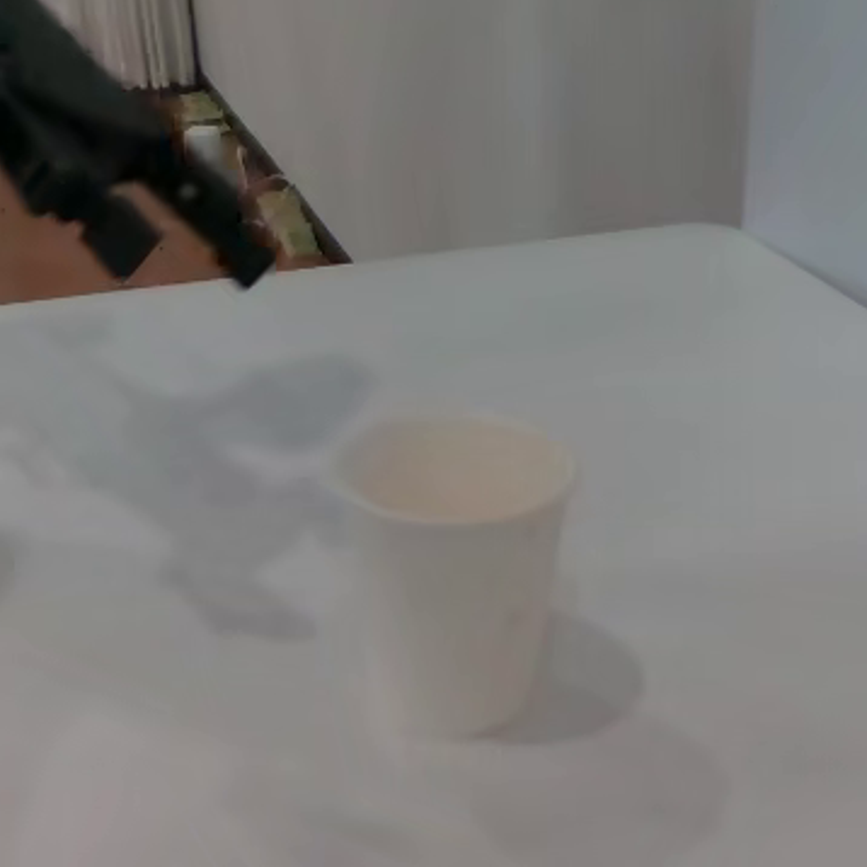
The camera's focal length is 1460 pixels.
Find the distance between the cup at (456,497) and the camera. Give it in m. 0.442
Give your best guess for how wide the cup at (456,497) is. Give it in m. 0.055
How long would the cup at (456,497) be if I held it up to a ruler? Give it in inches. 3.6
